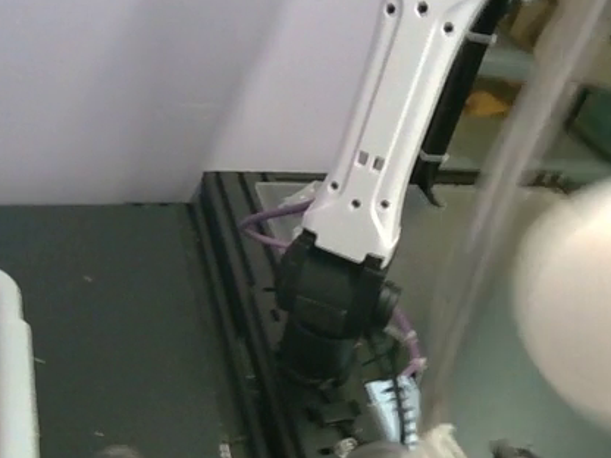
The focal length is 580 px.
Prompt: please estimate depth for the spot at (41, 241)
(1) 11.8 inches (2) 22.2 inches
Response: 2

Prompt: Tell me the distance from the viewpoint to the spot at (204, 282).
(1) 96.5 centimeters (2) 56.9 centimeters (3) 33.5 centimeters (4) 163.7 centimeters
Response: 2

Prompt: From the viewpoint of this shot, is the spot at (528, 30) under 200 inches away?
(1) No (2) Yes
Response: 2

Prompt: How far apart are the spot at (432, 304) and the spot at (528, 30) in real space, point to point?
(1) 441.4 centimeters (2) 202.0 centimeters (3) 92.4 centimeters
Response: 2

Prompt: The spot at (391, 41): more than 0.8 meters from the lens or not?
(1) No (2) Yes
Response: 1

